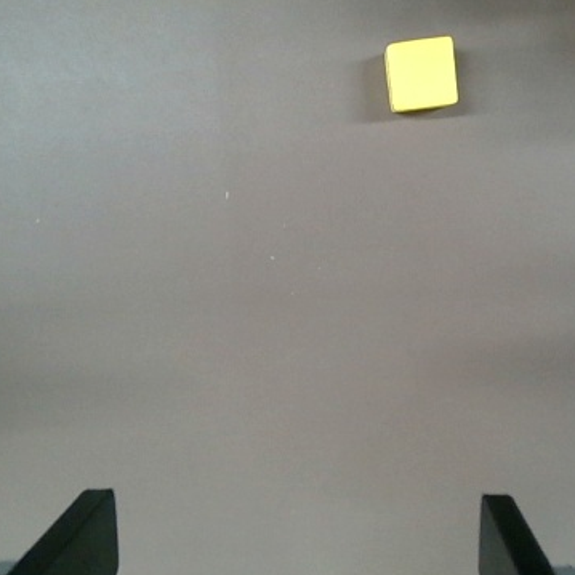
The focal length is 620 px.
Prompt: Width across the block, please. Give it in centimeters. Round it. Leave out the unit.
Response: 5

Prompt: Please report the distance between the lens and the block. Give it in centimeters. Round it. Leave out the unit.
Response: 46

